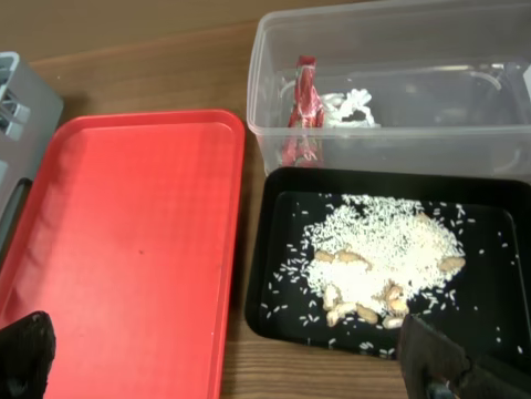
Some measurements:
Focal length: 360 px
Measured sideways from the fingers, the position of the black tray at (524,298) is 281 mm right.
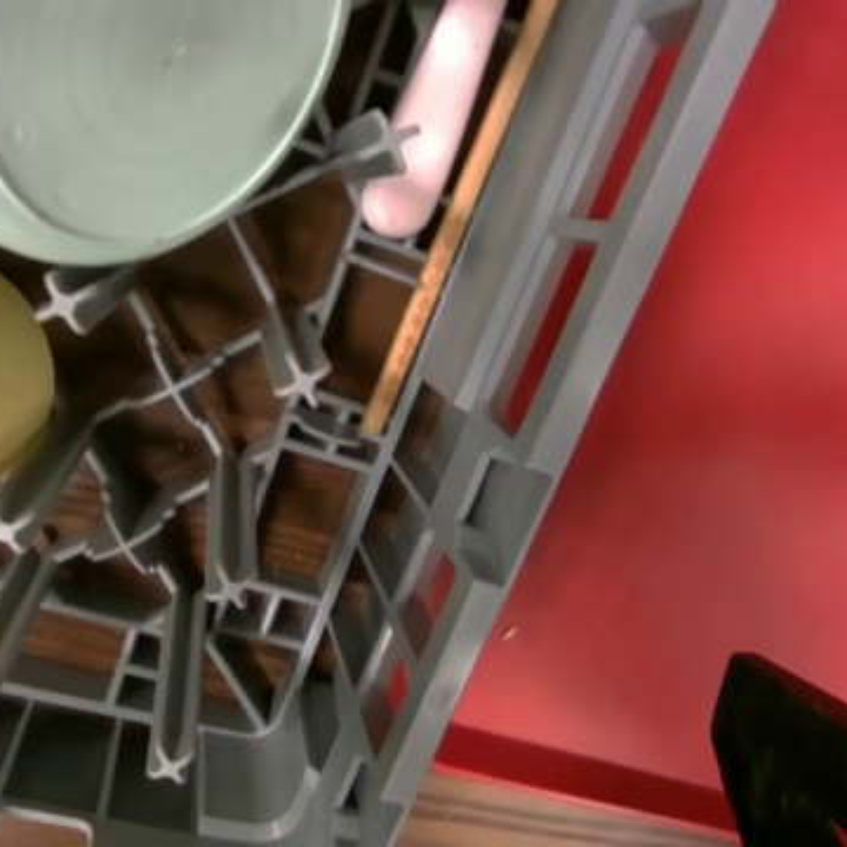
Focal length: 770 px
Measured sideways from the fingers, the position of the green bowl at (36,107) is 49 mm left.
